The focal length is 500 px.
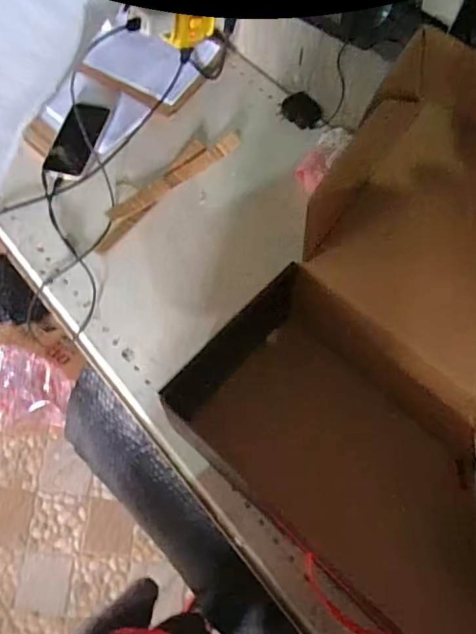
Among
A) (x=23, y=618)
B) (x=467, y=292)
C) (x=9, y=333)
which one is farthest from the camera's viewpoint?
(x=9, y=333)

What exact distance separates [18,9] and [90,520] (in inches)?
49.17

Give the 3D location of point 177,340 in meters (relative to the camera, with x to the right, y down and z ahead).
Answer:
(-0.085, 0.033, 0.699)

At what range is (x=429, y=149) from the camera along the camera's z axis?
53.3 cm

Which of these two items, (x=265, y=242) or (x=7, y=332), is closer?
(x=265, y=242)

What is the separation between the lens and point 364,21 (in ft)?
2.132

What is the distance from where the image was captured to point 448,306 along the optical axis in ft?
1.775

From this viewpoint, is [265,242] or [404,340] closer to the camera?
[404,340]

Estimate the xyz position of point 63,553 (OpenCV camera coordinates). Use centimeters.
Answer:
(-45.9, 62.5, 131.2)

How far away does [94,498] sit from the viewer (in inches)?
53.53

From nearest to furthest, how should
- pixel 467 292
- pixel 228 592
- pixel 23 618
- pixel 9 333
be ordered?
pixel 467 292 < pixel 228 592 < pixel 23 618 < pixel 9 333

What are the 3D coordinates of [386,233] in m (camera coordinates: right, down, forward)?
(0.168, -0.094, 0.562)

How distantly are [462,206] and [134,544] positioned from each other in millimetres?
1171

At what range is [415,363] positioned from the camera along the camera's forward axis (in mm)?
557

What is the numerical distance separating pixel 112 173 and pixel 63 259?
0.164 metres

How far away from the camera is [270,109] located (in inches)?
33.95

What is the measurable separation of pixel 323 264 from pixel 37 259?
439mm

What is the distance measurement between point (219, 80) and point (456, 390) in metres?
0.657

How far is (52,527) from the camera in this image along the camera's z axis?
4.387 feet

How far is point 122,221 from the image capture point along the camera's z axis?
769 millimetres

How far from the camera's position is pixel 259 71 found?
0.905 meters

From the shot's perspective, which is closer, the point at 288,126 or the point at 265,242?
the point at 265,242

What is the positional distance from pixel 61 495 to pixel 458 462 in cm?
111.7
